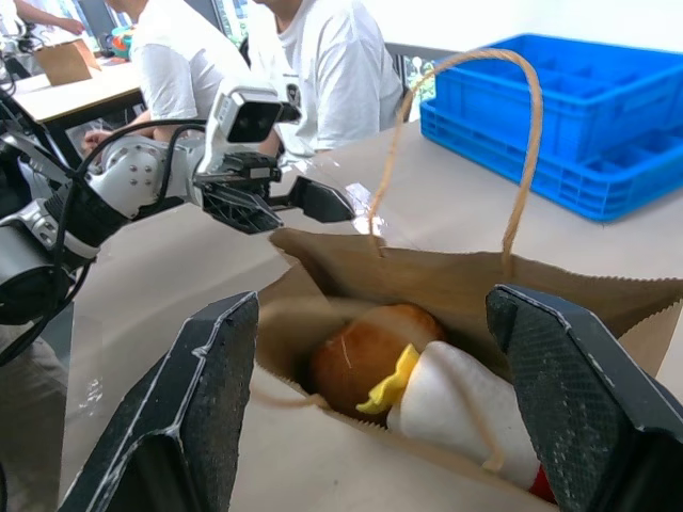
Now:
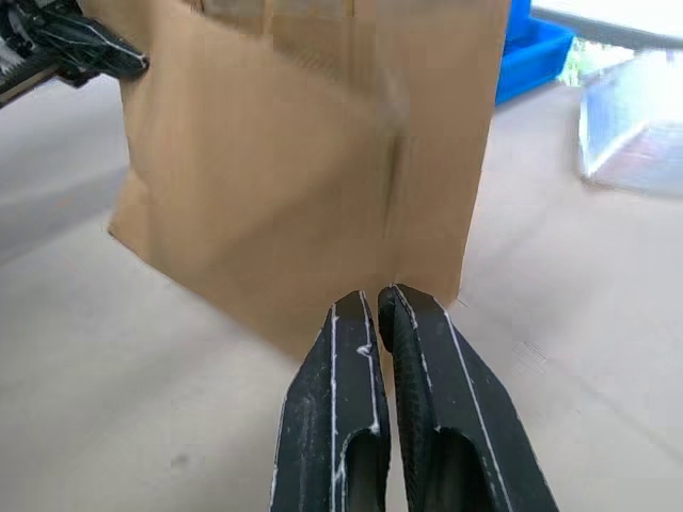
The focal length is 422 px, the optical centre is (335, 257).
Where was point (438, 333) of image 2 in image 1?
on the gripper
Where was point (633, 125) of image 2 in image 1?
out of view
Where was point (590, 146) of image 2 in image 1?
out of view
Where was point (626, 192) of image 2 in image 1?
out of view
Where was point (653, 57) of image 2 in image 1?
out of view
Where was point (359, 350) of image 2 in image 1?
on the gripper
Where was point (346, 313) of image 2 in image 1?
on the gripper
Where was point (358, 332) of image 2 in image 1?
on the gripper
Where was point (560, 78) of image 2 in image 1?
out of view
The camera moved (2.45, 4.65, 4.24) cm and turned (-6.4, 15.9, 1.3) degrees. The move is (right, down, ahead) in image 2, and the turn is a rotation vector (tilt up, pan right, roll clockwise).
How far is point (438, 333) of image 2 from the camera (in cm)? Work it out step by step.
Same point in image 1: it moves with the camera, so can't triangulate
Depth: about 7.3 cm
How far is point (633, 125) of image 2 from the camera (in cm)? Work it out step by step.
Same point in image 1: out of view, so can't triangulate
Depth: about 35.1 cm
